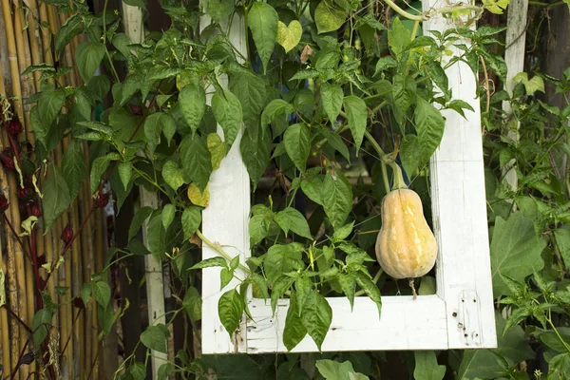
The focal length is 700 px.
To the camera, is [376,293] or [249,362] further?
[249,362]

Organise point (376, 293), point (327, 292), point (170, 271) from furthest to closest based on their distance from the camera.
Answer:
point (170, 271)
point (327, 292)
point (376, 293)

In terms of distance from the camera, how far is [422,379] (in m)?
1.46

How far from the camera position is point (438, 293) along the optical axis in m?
1.45

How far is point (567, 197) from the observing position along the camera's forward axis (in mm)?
1989

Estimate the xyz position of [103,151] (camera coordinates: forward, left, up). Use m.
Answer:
(1.52, 0.40, 0.08)

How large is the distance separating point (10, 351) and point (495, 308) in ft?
3.95

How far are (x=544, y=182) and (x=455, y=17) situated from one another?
53 cm

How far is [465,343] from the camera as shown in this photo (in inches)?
56.0

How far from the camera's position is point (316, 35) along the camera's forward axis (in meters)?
1.55

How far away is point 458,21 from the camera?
1.45 meters

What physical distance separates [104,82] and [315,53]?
0.48 metres

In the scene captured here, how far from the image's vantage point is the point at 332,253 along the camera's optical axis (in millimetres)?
1320

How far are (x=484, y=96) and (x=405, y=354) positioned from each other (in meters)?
0.70

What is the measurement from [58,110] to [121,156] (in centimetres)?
16

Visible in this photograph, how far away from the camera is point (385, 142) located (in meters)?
2.17

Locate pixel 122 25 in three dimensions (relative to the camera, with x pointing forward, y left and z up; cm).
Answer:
(187, 44, 44)

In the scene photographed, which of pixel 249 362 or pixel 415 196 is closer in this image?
pixel 415 196

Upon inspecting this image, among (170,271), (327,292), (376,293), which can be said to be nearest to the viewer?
(376,293)

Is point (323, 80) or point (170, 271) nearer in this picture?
point (323, 80)

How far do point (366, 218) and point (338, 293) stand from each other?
0.30 metres

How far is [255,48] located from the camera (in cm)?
154

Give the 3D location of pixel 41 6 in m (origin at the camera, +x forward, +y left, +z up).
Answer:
(1.62, 0.57, 0.43)
